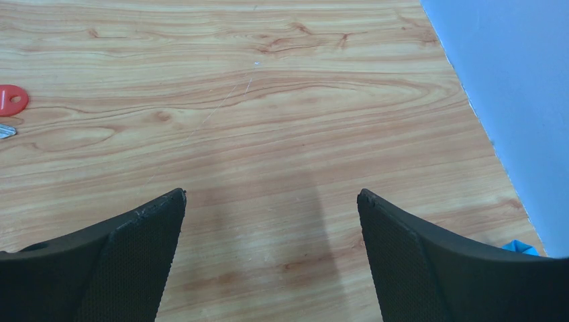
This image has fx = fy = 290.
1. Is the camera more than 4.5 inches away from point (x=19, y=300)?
No
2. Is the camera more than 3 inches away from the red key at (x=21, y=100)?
Yes
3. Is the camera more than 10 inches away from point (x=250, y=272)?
No
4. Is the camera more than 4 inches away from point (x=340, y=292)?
Yes
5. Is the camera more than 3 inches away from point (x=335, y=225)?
Yes
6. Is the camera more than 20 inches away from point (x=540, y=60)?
No
